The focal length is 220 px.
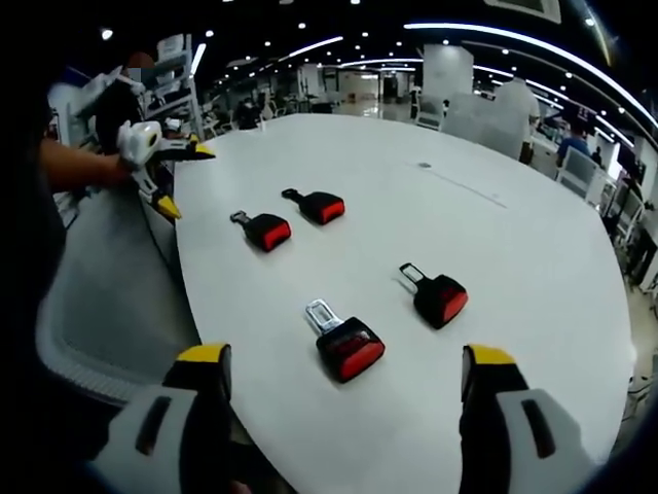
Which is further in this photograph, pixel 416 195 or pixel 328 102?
pixel 328 102

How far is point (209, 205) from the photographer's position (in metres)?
0.436

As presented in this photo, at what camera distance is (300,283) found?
26.0cm

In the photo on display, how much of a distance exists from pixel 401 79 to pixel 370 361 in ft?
17.669

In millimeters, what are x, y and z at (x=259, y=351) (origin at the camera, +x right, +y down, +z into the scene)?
(-78, 101, 196)

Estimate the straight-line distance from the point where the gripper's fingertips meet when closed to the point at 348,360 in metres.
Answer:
0.048

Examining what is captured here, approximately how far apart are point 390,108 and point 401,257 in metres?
5.114

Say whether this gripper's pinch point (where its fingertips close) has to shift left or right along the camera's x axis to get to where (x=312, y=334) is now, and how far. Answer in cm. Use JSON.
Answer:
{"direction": "left", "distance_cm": 2.9}

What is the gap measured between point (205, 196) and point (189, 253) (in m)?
0.239

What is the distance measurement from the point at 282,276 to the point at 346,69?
18.825 ft

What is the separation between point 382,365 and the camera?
181mm

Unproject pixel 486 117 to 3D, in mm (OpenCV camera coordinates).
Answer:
(752, -671, 736)

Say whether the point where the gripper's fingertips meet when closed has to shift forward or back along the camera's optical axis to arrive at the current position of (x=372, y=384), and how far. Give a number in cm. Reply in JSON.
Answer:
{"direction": "forward", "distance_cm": 4.3}

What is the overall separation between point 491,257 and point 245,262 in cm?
36.5

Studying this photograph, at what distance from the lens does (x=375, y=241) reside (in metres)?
0.308

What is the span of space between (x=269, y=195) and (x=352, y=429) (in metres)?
0.432

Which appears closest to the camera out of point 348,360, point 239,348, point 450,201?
point 348,360

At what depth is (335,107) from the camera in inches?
176.22

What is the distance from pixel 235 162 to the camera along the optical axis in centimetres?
66.2

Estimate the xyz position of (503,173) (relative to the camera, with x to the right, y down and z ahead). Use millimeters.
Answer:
(551, -260, 527)

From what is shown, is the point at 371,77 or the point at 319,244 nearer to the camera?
the point at 319,244

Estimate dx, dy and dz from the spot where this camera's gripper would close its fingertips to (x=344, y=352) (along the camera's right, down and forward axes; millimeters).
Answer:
(3, 21, 42)

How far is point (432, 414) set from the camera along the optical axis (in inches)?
5.47

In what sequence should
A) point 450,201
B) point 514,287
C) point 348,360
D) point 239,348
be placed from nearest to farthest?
1. point 348,360
2. point 239,348
3. point 514,287
4. point 450,201

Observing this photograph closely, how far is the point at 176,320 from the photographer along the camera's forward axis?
0.743 feet

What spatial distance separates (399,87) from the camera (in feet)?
12.137
